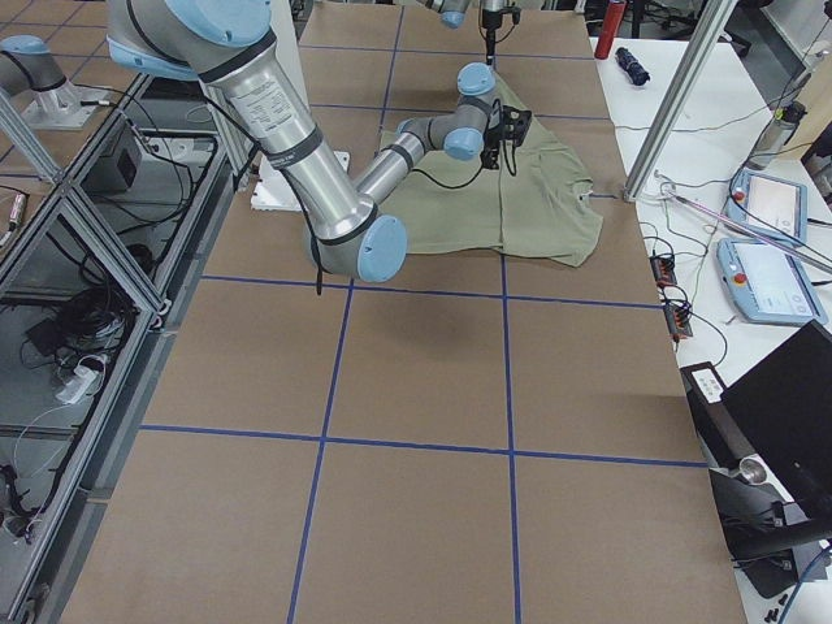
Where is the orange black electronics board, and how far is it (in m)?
(663, 269), 1.374 m
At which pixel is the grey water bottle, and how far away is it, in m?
(785, 120), 1.555 m
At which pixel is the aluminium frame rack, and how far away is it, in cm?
(96, 281), 209.7 cm
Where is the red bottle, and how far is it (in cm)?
(611, 21), 197.5 cm
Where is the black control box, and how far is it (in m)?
(116, 167), 2.389 m
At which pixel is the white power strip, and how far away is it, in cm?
(83, 377), 184.3 cm
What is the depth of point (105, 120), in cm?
172.4
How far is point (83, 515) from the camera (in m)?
1.73
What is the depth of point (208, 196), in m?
2.54
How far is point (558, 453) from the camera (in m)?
1.00
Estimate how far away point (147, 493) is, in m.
0.96
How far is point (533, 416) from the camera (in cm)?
105.4
